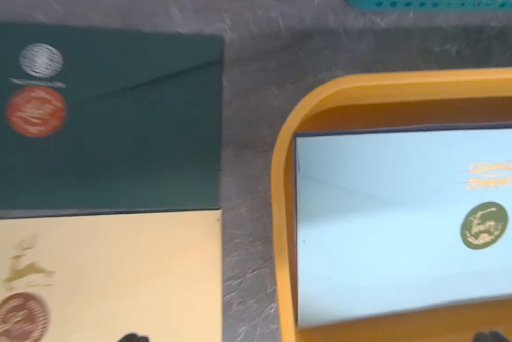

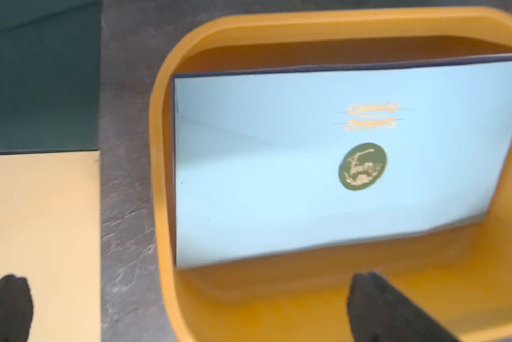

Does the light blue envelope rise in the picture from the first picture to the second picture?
Yes.

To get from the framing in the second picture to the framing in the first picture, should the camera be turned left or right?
Left.

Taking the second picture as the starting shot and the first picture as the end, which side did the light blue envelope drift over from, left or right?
Left.

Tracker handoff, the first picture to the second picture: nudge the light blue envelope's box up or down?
Up.

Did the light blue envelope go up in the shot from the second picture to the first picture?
No.

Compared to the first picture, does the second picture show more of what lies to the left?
No.

